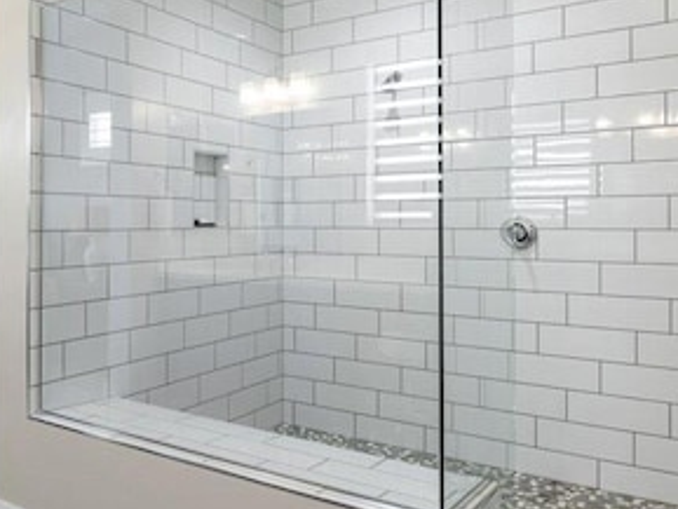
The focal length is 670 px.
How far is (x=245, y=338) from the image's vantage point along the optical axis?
3023 mm

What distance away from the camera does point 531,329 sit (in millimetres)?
3114

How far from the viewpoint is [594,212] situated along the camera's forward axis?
299 centimetres

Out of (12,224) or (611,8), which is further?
(611,8)

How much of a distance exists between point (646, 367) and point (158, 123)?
2.10 metres

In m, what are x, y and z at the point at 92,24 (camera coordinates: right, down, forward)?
(-0.94, -0.88, 2.36)

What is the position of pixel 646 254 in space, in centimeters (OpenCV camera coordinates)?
(112, -2, 293)

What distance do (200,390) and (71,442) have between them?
27.1 inches

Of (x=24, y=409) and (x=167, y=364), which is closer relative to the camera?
(x=24, y=409)

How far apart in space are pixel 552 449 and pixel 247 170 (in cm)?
169

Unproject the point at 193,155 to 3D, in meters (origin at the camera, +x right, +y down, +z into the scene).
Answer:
(-0.62, -0.42, 2.76)

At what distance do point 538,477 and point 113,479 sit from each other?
1815 millimetres

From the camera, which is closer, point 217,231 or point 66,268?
point 66,268

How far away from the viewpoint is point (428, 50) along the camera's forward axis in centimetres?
241

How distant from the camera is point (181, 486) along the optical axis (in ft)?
6.52

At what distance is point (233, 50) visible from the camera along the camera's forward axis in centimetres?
286

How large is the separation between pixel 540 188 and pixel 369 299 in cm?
86

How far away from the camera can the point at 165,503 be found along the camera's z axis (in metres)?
2.01

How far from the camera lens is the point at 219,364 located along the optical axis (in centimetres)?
291

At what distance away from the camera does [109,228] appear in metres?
2.50

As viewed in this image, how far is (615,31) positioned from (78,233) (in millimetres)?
2248
